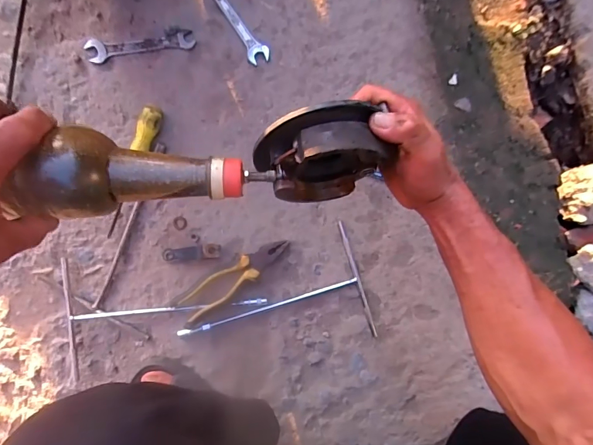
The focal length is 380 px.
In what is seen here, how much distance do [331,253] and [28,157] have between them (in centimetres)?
41.8

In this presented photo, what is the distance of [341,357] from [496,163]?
390 mm

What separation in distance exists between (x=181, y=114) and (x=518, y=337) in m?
0.521

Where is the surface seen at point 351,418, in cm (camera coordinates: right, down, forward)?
(8.7, 31.1, 57.9)

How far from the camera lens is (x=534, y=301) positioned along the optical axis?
0.319 meters

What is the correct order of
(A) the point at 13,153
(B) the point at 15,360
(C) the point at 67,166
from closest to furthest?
(A) the point at 13,153
(C) the point at 67,166
(B) the point at 15,360

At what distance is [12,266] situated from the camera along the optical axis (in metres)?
0.562

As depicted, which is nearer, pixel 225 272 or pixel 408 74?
pixel 225 272

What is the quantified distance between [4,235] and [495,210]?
2.066 ft

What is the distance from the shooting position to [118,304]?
568 millimetres

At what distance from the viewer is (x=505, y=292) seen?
331 mm

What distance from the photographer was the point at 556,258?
607 mm

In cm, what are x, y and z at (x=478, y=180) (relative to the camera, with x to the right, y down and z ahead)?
(29.0, -6.4, 61.9)

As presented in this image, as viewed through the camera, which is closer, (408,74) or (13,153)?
(13,153)

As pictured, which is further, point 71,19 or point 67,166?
point 71,19

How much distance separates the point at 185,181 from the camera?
11.82 inches

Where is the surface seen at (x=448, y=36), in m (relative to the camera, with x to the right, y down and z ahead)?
(0.241, -0.291, 0.633)

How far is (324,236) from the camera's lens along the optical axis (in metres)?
0.594

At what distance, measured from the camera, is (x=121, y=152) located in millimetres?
294

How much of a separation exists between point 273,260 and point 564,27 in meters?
0.612

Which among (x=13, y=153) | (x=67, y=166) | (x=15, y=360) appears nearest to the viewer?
(x=13, y=153)

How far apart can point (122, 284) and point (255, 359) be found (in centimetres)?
23.5

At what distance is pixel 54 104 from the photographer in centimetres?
58.0
